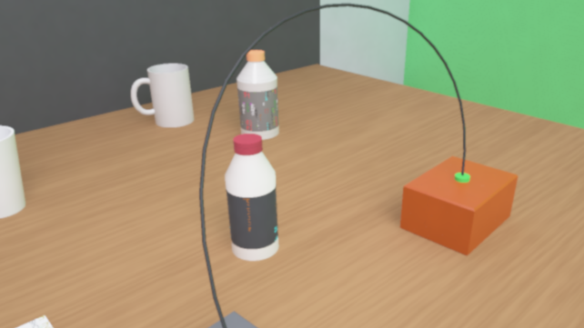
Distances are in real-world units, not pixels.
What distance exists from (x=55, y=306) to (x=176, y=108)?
0.51 meters

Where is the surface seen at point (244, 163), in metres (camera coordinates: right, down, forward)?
(-0.049, -0.001, 0.512)

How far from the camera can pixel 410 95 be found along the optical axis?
3.586ft

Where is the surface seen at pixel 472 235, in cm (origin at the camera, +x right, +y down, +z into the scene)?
(19.8, 7.9, 53.6)

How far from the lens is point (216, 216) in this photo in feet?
2.10

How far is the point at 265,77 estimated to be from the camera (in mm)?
842

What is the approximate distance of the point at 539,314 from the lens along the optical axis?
457 mm

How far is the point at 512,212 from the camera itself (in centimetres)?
62.9

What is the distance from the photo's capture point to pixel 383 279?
0.51 m

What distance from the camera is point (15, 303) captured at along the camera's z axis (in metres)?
0.50

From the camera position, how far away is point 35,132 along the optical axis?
3.084 ft

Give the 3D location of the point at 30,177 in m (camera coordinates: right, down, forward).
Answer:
(-0.395, 0.021, 0.761)

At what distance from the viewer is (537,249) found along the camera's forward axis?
21.78 inches

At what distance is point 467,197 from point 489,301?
118 mm

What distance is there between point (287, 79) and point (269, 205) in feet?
2.47
